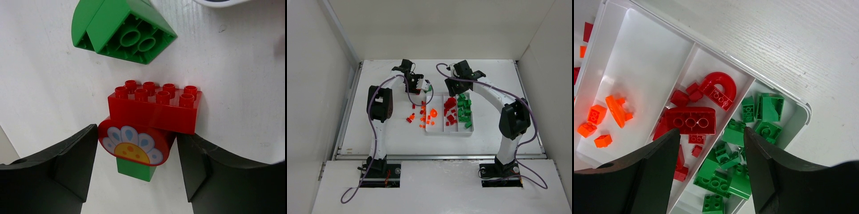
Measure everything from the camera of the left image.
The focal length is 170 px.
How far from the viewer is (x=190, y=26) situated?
0.114 m

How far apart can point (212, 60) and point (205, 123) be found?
0.164 ft

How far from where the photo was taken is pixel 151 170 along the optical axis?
5.46 inches

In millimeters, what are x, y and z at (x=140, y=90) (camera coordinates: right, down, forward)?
(-2, -12, 116)

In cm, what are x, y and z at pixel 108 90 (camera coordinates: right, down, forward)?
(-3.3, -1.7, 16.3)

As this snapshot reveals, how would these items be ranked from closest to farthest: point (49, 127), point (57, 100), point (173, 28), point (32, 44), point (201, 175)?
1. point (201, 175)
2. point (173, 28)
3. point (32, 44)
4. point (57, 100)
5. point (49, 127)

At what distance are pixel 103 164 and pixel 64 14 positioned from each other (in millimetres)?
163

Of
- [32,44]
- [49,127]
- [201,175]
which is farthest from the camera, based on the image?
[49,127]

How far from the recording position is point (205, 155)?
0.265 feet

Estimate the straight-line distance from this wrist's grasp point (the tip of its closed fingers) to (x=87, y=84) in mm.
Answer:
66

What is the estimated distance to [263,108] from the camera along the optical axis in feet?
0.390

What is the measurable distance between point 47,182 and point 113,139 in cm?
7.1

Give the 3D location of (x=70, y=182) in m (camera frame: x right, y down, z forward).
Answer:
(-0.033, 0.033, 0.079)

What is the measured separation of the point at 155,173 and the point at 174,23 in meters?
0.146

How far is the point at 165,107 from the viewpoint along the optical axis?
0.105 m

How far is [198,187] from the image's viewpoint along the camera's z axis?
7.2cm

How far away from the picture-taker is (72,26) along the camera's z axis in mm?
113

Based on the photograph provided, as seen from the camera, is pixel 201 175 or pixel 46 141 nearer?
pixel 201 175

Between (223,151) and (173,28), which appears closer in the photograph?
(223,151)

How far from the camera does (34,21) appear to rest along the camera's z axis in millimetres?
160

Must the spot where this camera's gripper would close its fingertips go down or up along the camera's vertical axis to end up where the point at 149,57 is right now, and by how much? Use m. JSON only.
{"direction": "up", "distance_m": 0.055}

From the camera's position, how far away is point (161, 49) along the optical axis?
12.5 centimetres

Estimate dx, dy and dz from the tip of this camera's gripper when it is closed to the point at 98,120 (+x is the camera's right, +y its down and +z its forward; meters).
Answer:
(-0.042, -0.004, 0.036)

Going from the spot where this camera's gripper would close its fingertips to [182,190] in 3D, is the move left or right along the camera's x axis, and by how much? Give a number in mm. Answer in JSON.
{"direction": "right", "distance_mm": 29}

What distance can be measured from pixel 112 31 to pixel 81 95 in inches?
4.09

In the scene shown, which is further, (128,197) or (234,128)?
(128,197)

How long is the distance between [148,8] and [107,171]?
187mm
